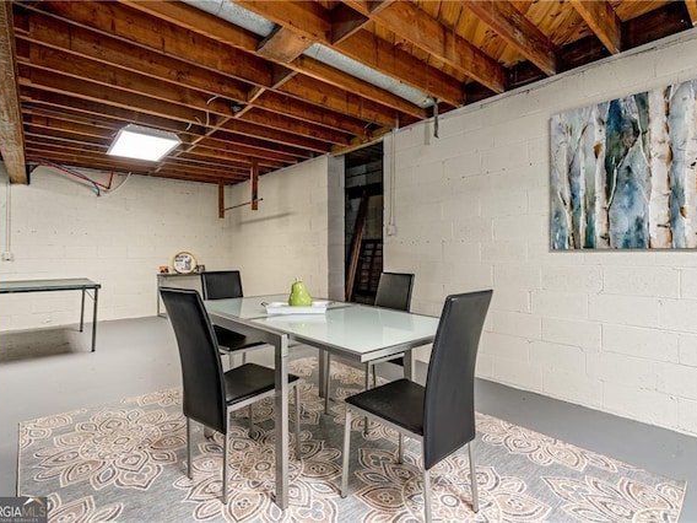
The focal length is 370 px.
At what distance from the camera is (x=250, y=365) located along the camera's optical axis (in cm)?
223

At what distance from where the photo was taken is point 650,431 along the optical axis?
222 centimetres

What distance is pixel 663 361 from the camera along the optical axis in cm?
224

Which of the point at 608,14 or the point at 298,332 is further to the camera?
the point at 608,14

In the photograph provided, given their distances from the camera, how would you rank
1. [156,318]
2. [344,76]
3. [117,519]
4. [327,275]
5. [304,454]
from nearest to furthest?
[117,519] → [304,454] → [344,76] → [327,275] → [156,318]

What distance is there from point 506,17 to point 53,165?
607cm

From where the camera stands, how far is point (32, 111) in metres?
3.43

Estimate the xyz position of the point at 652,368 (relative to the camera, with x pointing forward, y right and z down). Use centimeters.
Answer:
(228, 193, 68)

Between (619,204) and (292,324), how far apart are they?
222 cm

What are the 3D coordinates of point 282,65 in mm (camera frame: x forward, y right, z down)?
(2658, -463, -1391)

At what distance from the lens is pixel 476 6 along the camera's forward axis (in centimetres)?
195

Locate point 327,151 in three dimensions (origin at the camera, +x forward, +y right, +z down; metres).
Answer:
(4.80, -0.27, -1.42)

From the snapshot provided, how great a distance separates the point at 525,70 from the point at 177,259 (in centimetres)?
581

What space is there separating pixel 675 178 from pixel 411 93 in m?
1.98

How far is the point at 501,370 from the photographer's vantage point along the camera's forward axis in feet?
10.1

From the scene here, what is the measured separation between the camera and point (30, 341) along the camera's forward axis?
4.63 meters

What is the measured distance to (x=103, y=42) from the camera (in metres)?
2.47

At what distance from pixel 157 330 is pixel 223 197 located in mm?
2763

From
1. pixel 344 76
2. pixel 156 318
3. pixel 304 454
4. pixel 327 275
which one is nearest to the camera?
pixel 304 454

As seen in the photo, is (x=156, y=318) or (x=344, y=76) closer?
(x=344, y=76)

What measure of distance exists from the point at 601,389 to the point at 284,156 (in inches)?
173

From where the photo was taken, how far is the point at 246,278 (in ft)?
21.8

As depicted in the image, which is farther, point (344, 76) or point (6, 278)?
point (6, 278)
